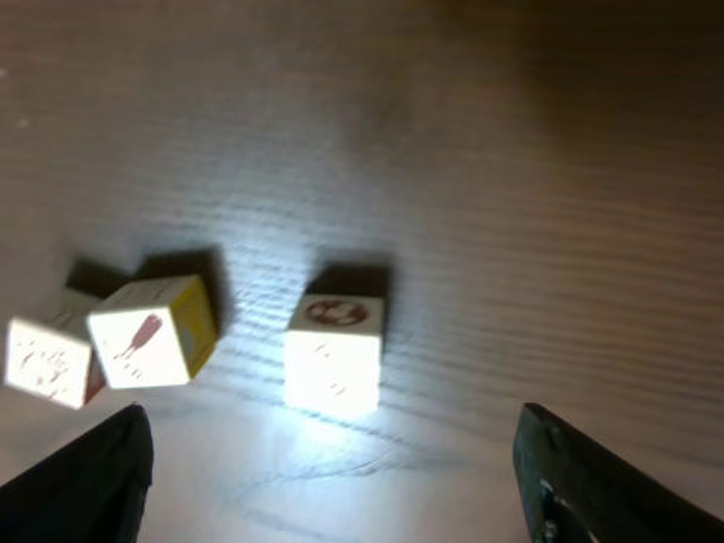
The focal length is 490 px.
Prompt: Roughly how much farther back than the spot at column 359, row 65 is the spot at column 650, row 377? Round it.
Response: 3 cm

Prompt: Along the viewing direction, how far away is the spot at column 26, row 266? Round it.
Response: 18 cm

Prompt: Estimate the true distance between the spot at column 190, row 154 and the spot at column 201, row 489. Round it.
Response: 15 cm

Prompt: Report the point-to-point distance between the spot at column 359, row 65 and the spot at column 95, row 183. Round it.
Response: 10 cm

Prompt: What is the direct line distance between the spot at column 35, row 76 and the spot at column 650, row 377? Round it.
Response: 24 cm

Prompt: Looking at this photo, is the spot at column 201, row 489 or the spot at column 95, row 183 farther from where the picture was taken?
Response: the spot at column 201, row 489

